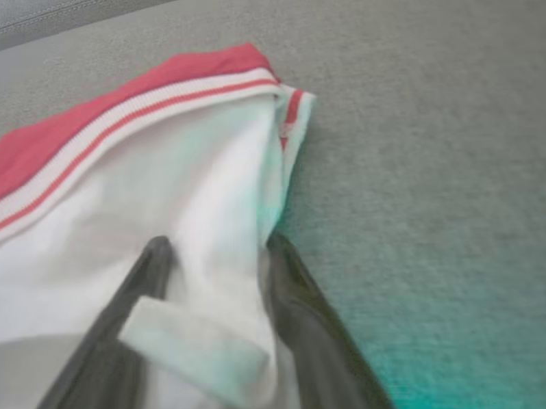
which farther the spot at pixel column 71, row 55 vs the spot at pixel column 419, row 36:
The spot at pixel column 71, row 55
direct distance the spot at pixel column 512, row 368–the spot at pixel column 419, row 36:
12.7 cm
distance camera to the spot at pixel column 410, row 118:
12.3 cm
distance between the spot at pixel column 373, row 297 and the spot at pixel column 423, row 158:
4.9 cm
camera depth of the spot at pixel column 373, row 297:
8.9 cm
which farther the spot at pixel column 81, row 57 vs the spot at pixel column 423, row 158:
The spot at pixel column 81, row 57
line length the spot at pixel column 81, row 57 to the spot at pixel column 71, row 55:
1.0 cm
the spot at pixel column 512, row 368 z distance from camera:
7.9 cm
